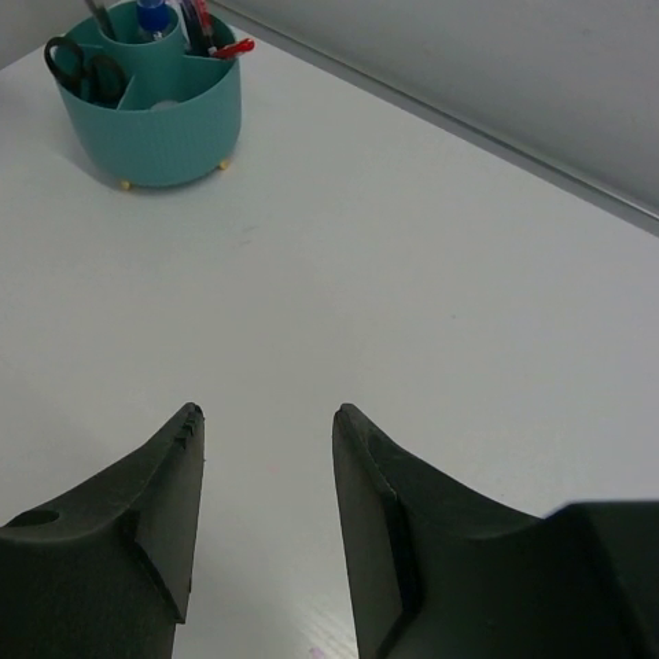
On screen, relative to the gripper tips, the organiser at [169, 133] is higher.
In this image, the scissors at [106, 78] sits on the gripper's left.
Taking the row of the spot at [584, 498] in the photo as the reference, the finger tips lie above it.
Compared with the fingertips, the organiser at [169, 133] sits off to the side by 0.077 m left.
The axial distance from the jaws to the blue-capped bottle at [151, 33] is 0.359 m.
